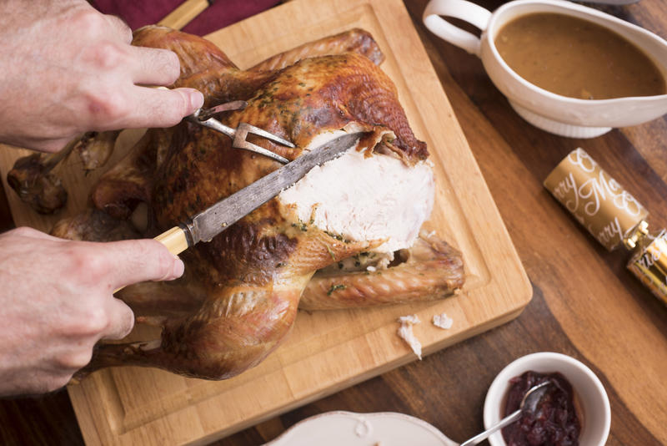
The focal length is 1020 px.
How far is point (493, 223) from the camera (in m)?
0.834
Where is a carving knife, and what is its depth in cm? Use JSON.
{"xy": [252, 197], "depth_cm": 70.3}
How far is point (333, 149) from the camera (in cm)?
72.8
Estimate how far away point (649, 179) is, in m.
0.875
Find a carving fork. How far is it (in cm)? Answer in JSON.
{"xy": [238, 130], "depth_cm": 70.6}
